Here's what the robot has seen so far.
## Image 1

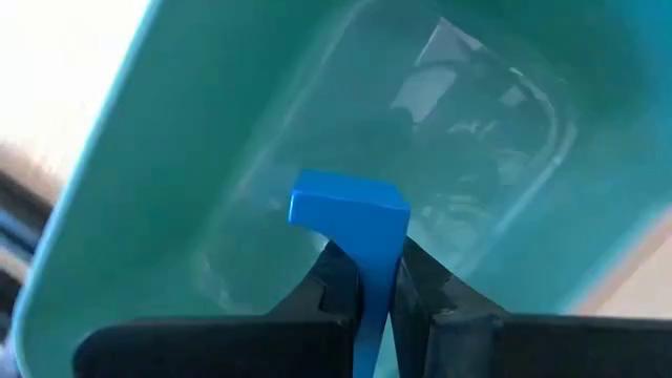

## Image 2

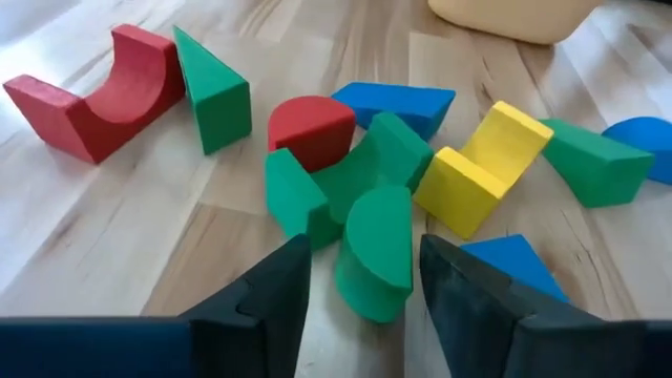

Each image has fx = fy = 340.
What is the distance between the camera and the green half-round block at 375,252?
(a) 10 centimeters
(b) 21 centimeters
a

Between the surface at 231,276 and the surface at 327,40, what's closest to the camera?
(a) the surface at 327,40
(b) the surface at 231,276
b

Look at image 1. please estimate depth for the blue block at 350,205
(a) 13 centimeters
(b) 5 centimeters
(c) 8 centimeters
c

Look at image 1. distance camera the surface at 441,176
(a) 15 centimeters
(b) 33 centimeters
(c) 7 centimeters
a

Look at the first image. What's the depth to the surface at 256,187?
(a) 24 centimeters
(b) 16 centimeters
b

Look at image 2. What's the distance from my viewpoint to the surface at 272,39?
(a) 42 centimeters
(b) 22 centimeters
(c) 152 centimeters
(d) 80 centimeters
b

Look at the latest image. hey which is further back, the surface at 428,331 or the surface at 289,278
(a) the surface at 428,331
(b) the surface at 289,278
a

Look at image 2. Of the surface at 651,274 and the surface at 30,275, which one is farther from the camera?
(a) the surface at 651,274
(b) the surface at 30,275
a

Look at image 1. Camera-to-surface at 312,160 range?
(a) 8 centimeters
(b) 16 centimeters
b

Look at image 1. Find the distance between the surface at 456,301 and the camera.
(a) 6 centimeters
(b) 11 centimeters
a

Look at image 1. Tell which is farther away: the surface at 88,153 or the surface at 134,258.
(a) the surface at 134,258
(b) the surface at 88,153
a

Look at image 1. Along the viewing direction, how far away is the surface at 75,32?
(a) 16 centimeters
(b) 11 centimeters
a

